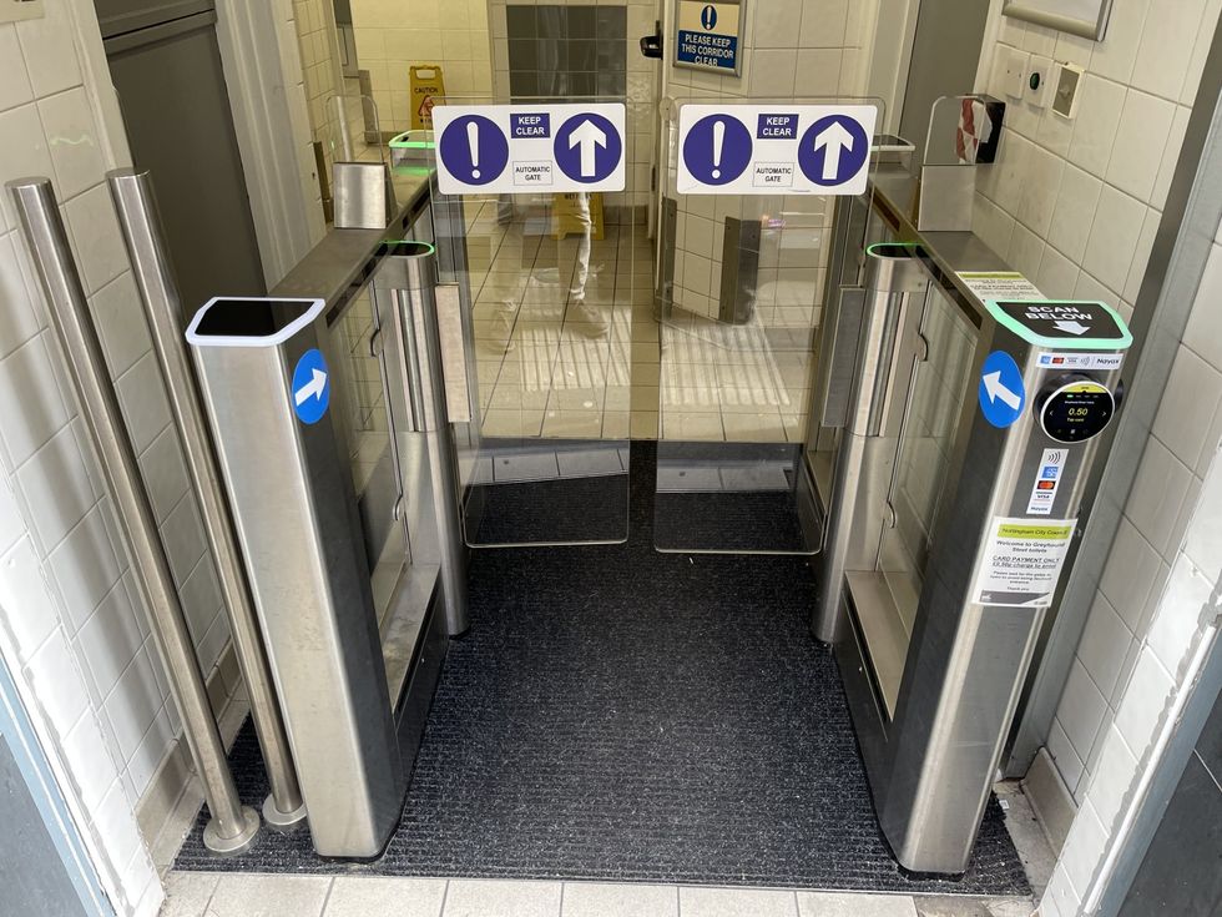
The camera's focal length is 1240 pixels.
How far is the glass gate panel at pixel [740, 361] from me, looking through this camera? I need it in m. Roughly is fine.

~2.6 m.

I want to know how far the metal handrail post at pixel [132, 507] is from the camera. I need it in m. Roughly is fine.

~1.7 m.

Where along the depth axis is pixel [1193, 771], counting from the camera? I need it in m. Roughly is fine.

~1.6 m.

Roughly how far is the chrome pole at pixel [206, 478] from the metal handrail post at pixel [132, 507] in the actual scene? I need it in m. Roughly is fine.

~0.1 m.

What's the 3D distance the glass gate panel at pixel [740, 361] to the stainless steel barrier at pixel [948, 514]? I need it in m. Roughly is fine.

~1.0 m.

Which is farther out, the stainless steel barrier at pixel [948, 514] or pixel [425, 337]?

Pixel [425, 337].

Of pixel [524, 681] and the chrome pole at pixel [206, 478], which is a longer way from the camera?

Pixel [524, 681].

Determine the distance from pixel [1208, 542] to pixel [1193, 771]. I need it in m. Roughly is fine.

~0.3 m.

